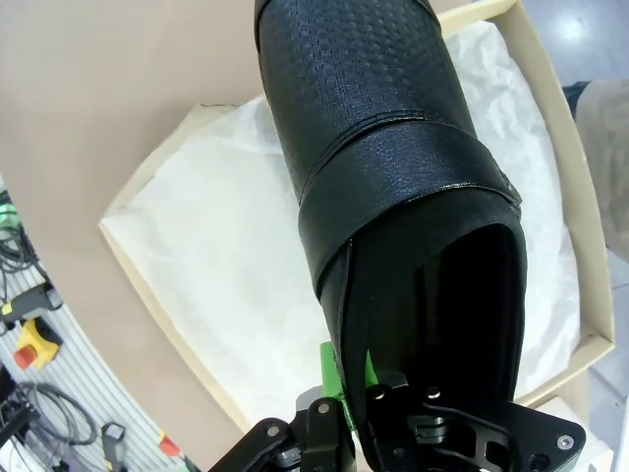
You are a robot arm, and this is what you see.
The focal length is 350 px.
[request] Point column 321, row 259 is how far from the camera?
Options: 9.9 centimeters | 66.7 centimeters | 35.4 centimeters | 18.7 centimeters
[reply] 9.9 centimeters
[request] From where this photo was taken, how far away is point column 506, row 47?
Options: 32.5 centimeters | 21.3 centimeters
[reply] 21.3 centimeters
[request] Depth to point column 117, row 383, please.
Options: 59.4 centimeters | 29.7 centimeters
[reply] 59.4 centimeters
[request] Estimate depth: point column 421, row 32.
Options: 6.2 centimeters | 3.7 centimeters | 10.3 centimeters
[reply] 10.3 centimeters
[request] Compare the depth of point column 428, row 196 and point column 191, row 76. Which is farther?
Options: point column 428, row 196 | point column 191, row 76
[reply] point column 191, row 76
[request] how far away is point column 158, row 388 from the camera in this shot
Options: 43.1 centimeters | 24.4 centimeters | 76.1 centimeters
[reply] 43.1 centimeters
